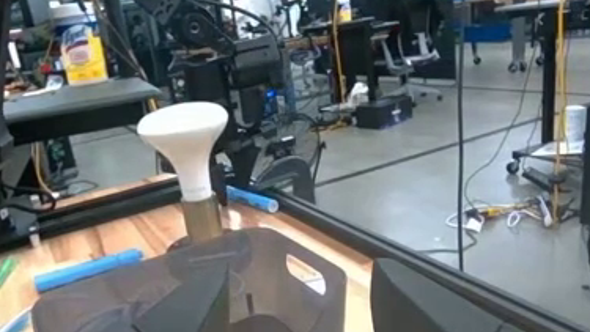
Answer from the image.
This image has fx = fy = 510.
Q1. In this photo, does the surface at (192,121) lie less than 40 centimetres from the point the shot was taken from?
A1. no

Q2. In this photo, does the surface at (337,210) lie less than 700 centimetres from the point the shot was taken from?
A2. yes

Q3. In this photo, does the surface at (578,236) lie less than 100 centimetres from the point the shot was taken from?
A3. no

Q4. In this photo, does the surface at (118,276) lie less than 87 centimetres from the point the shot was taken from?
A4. yes

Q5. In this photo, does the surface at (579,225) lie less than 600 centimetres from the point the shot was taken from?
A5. yes

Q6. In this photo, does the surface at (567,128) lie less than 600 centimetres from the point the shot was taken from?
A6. yes

